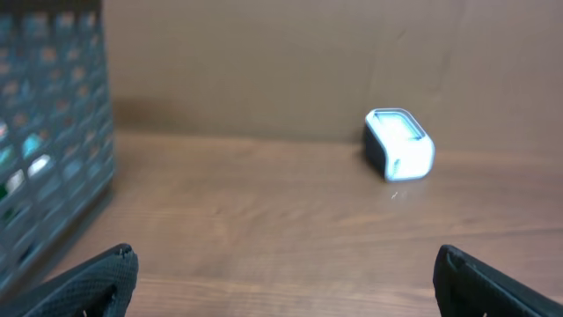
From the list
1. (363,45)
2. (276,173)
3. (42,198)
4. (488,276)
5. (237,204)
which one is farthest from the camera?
(363,45)

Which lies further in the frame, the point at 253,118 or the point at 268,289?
the point at 253,118

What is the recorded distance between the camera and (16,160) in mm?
232

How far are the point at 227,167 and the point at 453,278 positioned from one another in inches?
18.06

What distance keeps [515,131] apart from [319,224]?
0.533 metres

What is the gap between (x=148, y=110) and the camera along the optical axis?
0.621m

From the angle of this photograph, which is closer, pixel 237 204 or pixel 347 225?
pixel 347 225

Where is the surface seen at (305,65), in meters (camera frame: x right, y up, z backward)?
(0.046, 0.186, -0.568)

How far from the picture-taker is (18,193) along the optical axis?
238 millimetres

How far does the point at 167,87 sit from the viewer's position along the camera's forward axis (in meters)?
0.597

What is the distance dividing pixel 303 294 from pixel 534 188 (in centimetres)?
47.4

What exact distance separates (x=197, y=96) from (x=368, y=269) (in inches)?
18.54

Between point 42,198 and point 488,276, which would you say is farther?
point 42,198

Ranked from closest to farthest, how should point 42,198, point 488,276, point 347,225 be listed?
1. point 488,276
2. point 42,198
3. point 347,225

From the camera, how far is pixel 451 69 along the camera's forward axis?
0.561 meters

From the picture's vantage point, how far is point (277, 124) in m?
0.627

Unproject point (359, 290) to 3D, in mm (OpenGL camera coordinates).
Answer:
(81, -137, -298)

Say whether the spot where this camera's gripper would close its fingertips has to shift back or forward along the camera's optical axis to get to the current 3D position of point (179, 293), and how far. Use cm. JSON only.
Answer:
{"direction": "forward", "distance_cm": 18.8}

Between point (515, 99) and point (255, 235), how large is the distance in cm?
60.5

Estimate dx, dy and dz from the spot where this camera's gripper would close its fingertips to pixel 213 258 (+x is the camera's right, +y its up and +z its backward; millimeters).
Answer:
(-78, -79, -231)

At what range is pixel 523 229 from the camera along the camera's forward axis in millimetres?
396

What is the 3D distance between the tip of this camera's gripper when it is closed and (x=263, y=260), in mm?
248

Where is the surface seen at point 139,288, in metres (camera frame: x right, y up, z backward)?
(-0.145, -0.130, -0.286)

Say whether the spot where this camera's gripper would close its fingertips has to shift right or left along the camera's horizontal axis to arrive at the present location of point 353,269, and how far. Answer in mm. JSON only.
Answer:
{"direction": "right", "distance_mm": 81}

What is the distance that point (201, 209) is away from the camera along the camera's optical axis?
406 millimetres

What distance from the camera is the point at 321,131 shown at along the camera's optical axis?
2.071 ft

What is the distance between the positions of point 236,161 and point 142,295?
29.1 cm
